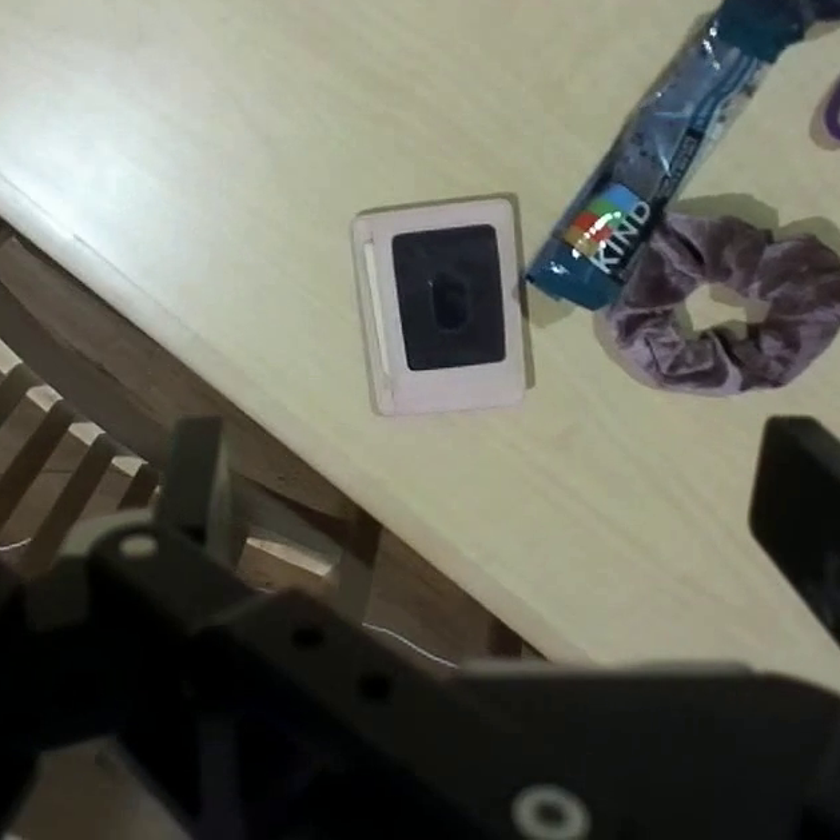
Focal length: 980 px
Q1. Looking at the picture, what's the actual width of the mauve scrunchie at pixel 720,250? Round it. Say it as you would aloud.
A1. four inches

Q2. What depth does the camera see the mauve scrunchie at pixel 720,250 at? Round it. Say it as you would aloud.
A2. eighteen inches

